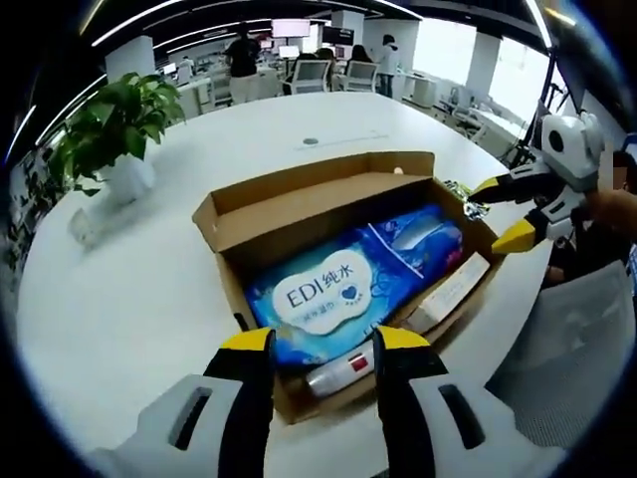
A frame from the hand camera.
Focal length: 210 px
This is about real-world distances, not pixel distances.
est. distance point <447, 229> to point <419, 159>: 11.8 centimetres
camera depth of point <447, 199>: 25.4 centimetres
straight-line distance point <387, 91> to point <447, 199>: 375.0 centimetres
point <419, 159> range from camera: 28.5 centimetres
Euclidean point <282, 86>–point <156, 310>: 300.2 centimetres
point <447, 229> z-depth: 24.2 centimetres
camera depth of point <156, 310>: 20.7 centimetres
